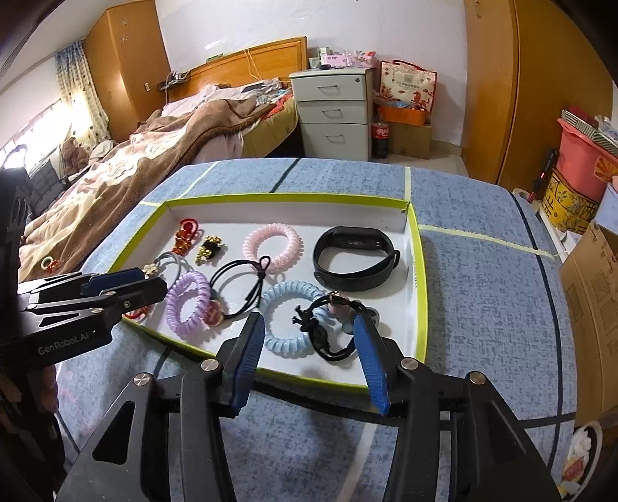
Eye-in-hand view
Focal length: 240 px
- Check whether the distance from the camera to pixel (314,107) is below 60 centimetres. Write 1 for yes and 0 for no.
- 0
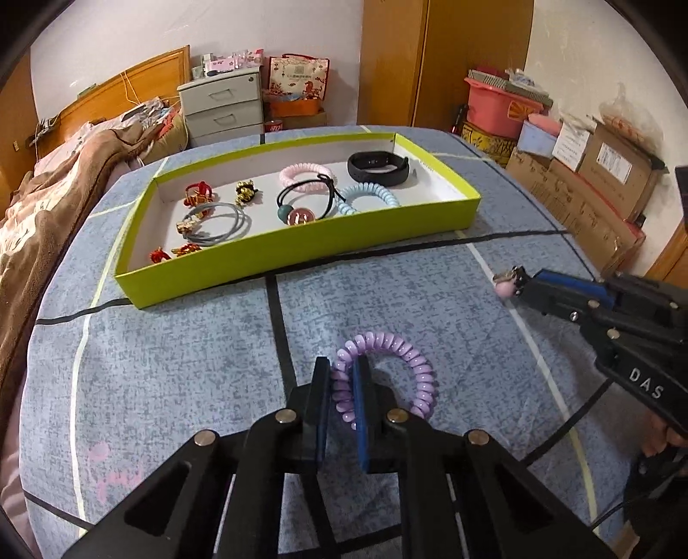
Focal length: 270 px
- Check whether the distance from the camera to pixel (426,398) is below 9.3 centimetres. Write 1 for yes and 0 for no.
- 0
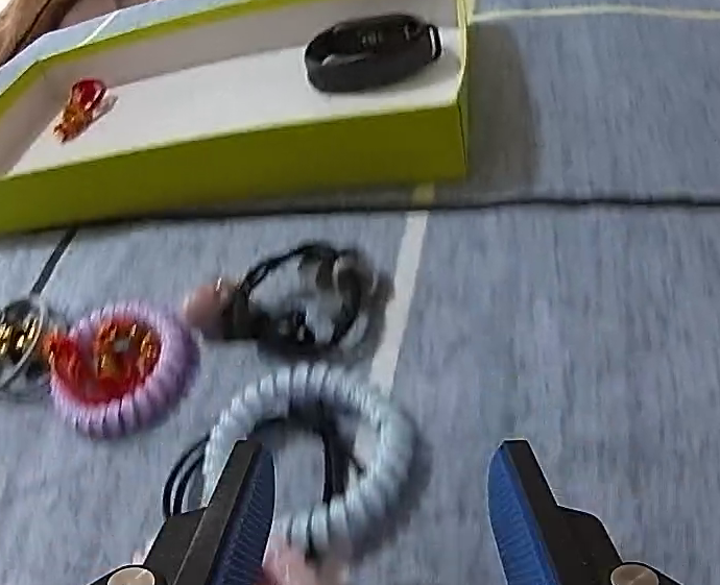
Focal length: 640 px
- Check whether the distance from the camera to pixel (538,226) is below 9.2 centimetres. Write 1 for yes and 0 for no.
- 0
